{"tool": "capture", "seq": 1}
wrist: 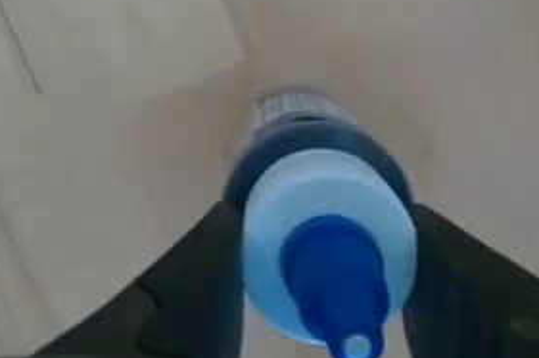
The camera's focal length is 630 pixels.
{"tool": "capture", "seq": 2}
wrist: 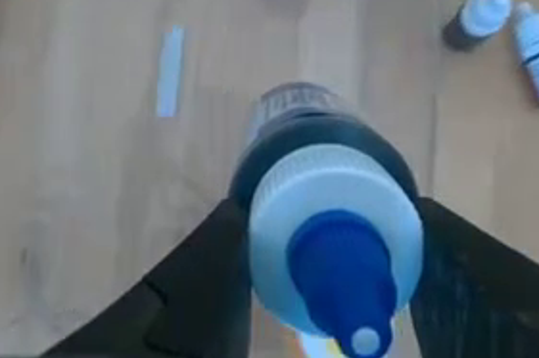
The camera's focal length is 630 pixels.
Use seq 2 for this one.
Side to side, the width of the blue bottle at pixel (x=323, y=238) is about 38 mm.
